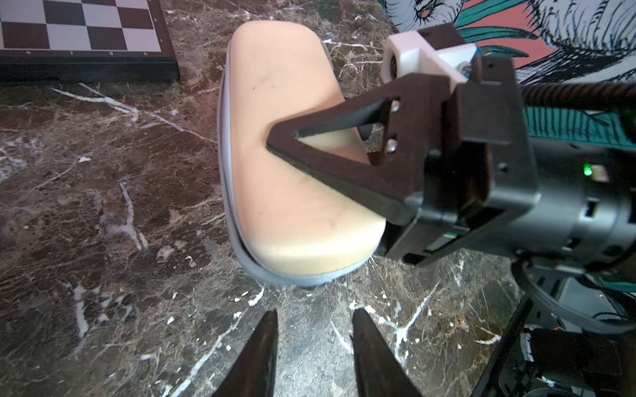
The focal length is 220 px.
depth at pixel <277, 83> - 5 in
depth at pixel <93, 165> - 9 in
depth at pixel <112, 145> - 10 in
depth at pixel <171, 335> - 8 in
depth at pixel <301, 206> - 4 in
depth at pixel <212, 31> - 14 in
